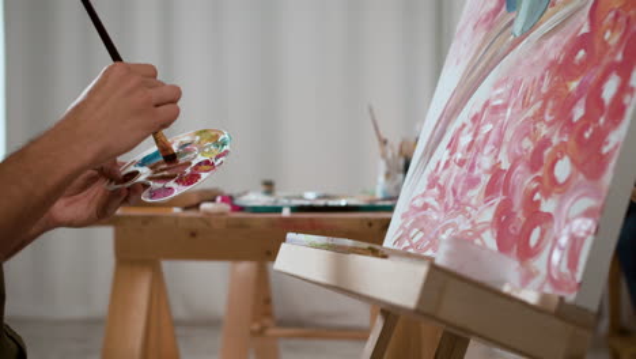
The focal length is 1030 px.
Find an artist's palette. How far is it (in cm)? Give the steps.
Location: (180, 172)
Edge pixels: (109, 188), (230, 140)
Size in the image = sqrt((230 - 109)^2 + (188 - 140)^2) = 130 px
Physical size: about 16.5 cm
Distance = focal length * physical size / size in the image = 1030 * 16.5 / 130 = 130.7 cm
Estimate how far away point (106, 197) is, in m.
1.34
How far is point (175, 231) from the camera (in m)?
1.64
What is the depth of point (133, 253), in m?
1.64
